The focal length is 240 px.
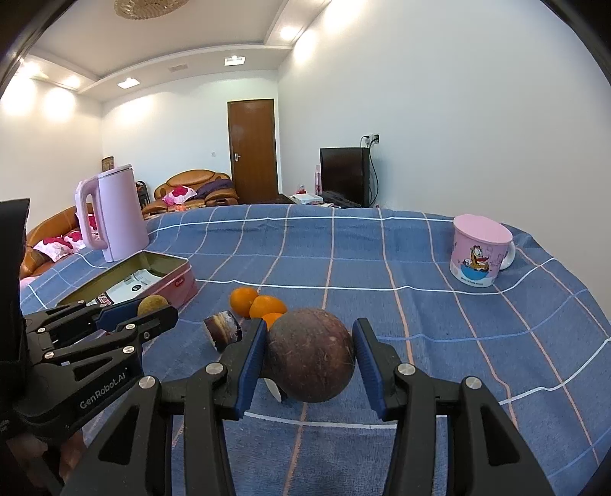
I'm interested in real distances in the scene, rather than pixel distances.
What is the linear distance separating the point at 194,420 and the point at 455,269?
0.373 m

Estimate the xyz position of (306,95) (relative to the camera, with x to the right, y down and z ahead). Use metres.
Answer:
(-0.014, -2.159, 2.469)

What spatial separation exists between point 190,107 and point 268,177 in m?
2.129

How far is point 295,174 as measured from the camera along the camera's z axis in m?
3.478

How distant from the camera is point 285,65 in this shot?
2945 mm

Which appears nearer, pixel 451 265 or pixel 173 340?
pixel 173 340

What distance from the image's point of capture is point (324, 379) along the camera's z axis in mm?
95

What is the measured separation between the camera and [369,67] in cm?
128.3

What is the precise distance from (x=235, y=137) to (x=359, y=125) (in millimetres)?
2981

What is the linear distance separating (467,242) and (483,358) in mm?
169

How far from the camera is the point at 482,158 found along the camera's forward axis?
0.785 meters

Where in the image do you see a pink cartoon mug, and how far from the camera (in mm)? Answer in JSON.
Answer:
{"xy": [479, 250], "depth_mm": 262}

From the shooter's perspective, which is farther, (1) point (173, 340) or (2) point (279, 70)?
(2) point (279, 70)

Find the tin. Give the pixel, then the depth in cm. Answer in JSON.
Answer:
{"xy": [180, 282], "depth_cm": 27.2}

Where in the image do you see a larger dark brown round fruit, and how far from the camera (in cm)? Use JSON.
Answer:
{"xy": [311, 354], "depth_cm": 9.8}

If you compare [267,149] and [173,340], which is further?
[267,149]

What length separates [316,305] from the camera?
0.274 meters

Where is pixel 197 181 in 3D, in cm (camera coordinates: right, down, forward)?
(-184.0, -135.5, 344.8)

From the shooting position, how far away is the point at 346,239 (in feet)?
1.341

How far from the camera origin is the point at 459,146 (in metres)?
0.888
